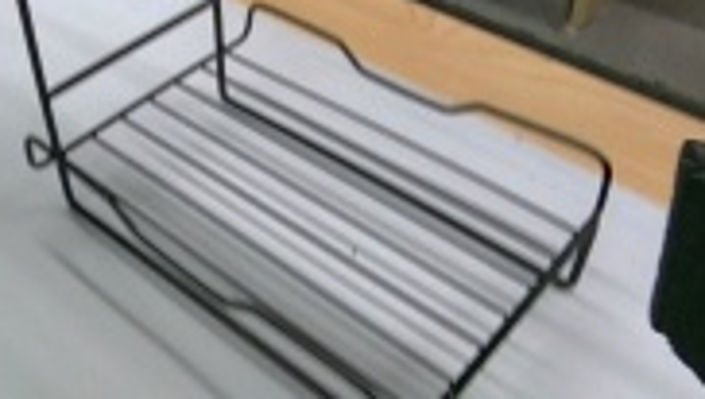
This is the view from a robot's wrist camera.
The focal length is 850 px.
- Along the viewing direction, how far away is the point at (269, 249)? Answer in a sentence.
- From where the picture was taken, the point at (269, 249) is about 14.7 inches away.
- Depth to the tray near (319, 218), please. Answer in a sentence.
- The picture puts the tray near (319, 218) at a depth of 15.3 inches.
